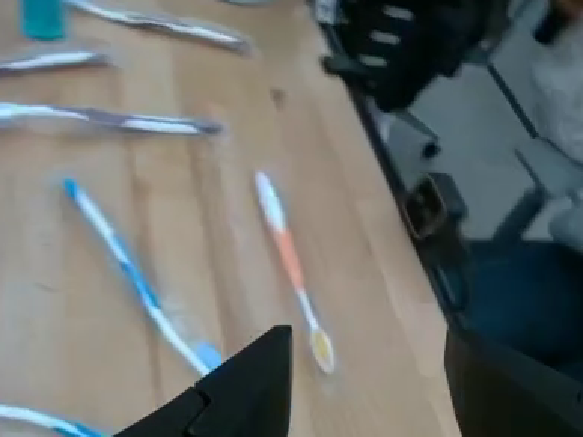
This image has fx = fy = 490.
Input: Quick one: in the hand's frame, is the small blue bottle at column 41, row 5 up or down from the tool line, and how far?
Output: up by 113 millimetres
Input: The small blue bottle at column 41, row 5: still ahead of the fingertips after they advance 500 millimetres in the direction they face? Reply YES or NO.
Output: NO
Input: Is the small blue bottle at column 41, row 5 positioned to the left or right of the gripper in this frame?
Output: left
